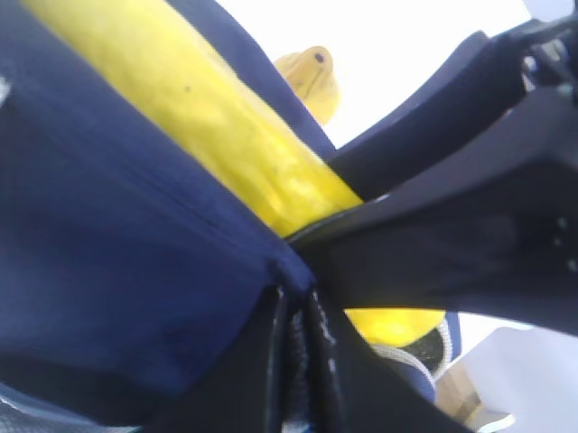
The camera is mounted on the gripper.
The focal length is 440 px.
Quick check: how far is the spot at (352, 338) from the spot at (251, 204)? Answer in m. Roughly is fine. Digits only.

0.04

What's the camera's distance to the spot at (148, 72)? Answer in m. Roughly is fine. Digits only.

0.11

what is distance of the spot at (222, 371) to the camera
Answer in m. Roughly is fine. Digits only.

0.08

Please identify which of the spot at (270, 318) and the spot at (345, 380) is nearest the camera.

spot at (345, 380)

